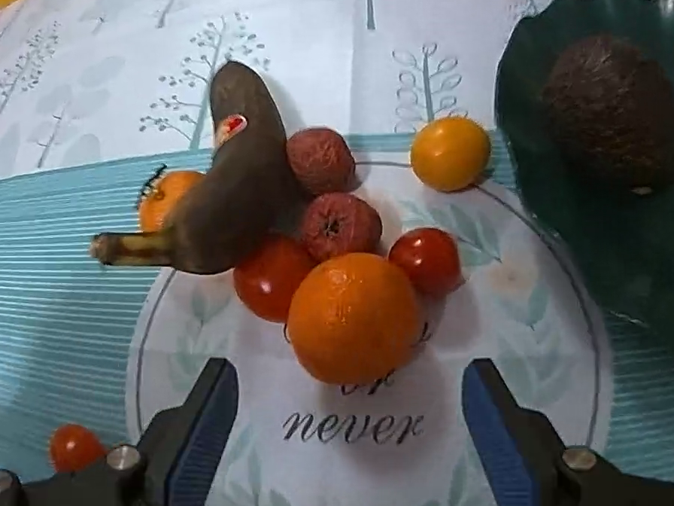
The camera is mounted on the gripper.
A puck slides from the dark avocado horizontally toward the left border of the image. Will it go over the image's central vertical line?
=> yes
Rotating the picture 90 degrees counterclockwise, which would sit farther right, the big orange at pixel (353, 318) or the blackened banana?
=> the big orange
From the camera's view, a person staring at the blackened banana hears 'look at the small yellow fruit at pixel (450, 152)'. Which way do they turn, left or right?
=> right
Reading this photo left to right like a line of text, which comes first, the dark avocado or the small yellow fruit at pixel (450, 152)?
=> the small yellow fruit
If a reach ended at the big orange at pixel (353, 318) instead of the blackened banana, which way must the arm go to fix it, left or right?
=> left
